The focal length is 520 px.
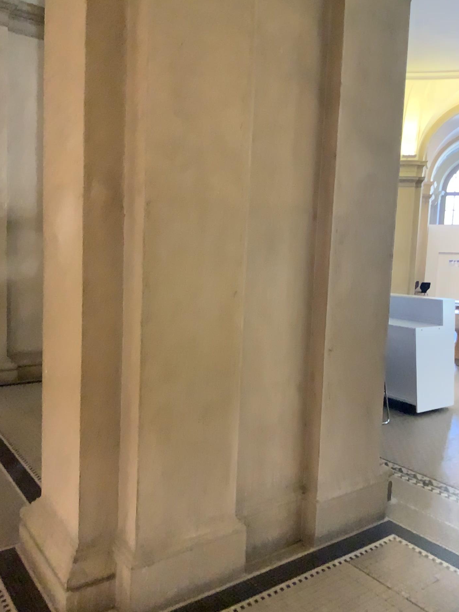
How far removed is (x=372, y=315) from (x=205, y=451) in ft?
4.14

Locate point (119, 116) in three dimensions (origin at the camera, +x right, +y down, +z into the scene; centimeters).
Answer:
(-46, -79, 217)

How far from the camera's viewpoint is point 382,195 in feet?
9.62

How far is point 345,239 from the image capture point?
2807 millimetres

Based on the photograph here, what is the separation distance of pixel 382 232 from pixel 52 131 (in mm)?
1823

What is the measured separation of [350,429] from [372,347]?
48 centimetres

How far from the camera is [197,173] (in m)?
2.22

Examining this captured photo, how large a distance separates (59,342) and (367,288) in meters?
1.67

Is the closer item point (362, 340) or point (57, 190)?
point (57, 190)

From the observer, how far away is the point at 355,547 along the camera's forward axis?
2867 mm

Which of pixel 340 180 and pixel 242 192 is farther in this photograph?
pixel 340 180

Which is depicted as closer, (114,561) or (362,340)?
(114,561)

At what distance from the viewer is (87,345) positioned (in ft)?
7.18

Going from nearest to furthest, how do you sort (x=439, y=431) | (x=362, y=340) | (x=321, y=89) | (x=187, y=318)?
(x=187, y=318) → (x=321, y=89) → (x=362, y=340) → (x=439, y=431)

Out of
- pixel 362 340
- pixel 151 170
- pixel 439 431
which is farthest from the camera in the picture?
pixel 439 431

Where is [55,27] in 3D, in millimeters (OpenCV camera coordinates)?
(-754, -1204, 2257)

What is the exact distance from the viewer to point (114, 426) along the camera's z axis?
2.30 metres

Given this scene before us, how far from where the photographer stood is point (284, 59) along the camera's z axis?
101 inches

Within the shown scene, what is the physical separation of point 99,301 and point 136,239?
0.30m

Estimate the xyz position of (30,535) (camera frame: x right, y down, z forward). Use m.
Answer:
(-0.96, 1.11, 2.55)

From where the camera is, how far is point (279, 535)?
9.18 feet

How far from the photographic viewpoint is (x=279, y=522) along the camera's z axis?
2.80 metres

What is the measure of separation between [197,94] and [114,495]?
177 cm
